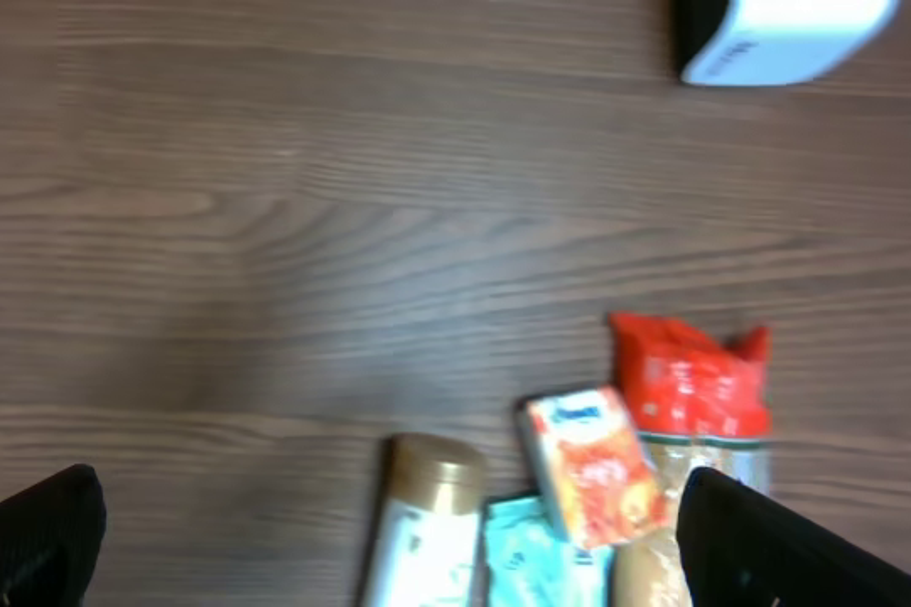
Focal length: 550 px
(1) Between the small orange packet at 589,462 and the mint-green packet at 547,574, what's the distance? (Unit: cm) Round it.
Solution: 6
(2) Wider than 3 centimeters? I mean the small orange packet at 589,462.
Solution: yes
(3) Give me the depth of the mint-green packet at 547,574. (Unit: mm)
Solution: 287
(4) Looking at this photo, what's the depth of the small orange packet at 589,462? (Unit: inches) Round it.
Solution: 11
